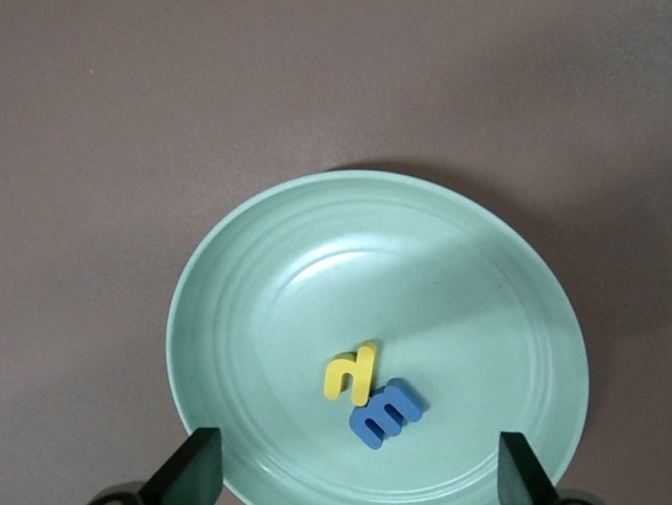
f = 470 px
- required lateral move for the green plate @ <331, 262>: left
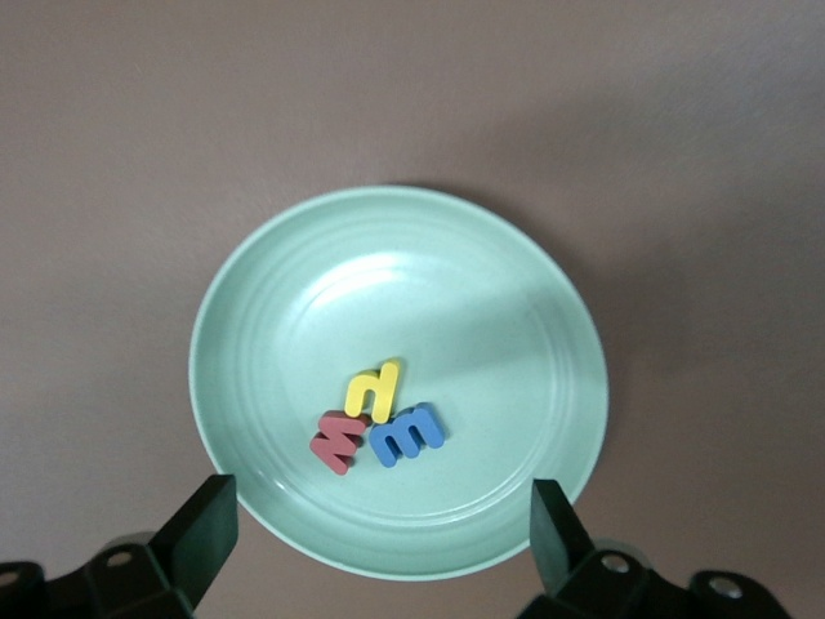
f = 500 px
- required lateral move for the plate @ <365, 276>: left
